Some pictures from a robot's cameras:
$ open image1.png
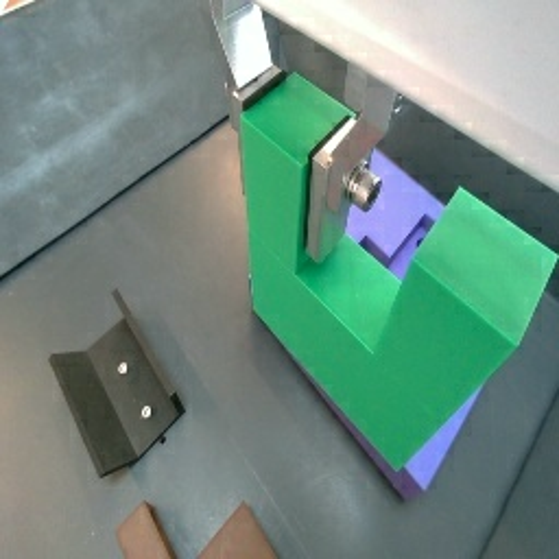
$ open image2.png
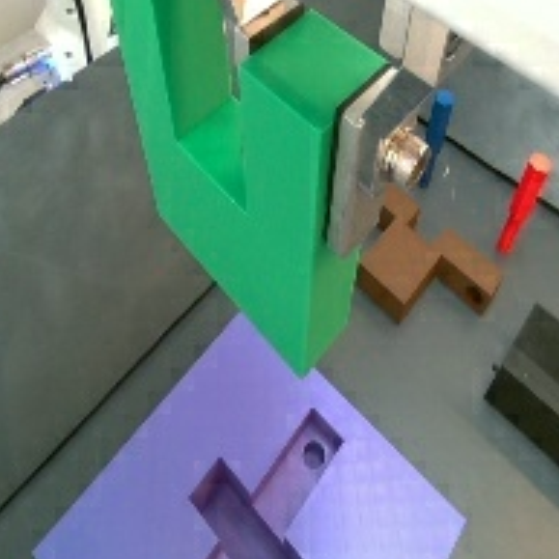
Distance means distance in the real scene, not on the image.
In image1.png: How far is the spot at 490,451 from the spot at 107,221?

51.9 centimeters.

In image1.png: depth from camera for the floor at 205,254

45.8 centimeters.

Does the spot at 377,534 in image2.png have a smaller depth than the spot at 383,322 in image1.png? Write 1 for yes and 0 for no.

0

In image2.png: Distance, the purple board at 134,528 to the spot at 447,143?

52.4 centimeters.

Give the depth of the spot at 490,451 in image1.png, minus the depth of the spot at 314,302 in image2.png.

18.5 centimeters.

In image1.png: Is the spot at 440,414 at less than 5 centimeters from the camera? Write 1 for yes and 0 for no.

0

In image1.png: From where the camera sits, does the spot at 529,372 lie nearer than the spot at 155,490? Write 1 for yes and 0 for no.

0

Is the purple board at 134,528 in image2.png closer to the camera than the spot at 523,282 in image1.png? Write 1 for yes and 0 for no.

0

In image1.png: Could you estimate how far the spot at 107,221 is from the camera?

48.2 centimeters.

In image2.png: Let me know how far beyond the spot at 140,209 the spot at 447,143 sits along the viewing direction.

16.6 centimeters.

